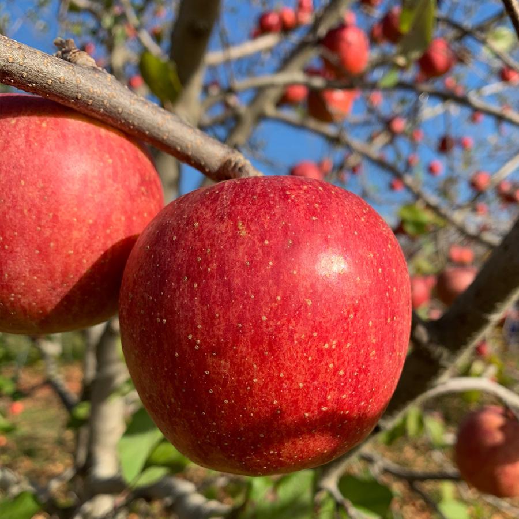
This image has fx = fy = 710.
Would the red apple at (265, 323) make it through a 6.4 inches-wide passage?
Yes

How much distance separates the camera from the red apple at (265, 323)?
7.4 inches

